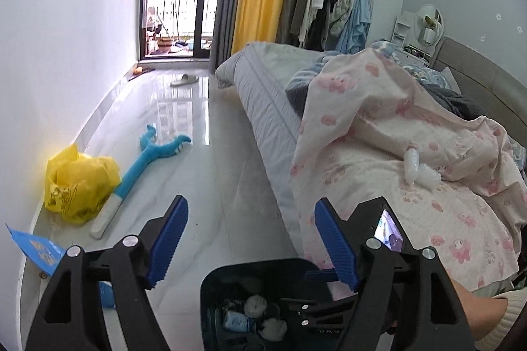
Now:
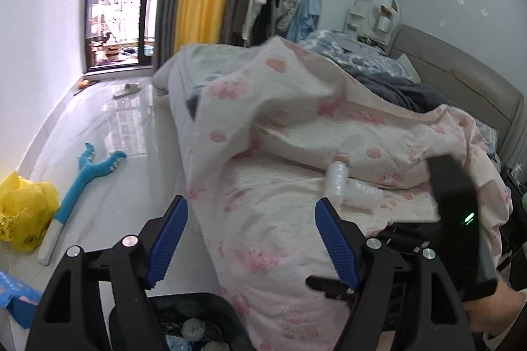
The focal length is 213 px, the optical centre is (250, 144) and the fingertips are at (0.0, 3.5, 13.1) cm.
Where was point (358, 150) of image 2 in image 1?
[423, 143]
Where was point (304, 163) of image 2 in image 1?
[386, 149]
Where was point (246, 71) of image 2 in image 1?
[349, 72]
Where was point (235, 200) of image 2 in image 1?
[336, 174]
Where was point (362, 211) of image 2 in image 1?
[426, 189]
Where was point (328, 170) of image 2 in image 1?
[405, 155]
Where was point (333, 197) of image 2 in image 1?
[411, 173]
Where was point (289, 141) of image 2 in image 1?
[380, 130]
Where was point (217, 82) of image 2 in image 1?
[323, 78]
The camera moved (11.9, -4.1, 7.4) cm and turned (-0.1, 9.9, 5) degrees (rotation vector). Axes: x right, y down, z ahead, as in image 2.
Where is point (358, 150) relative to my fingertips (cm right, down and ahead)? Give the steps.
Same point in image 1: (423, 143)
Lens distortion: too large to triangulate
Depth by eye ≈ 31.2 cm
Right of the camera ≈ 17.3 cm
Down from the camera ≈ 1.1 cm
From the fingertips = (right, down, depth) - fingertips = (17.3, 1.1, 31.2) - (0.0, 3.5, 13.1) = (17.3, -2.4, 18.1) cm
Between the fingers? no
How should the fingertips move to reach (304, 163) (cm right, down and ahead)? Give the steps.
Same point in image 1: (386, 149)
Lens distortion: too large to triangulate
Depth by eye ≈ 32.7 cm
Right of the camera ≈ 8.5 cm
Down from the camera ≈ 3.0 cm
From the fingertips = (right, down, depth) - fingertips = (8.5, 3.0, 32.7) - (0.0, 3.5, 13.1) = (8.5, -0.5, 19.6) cm
Between the fingers? no
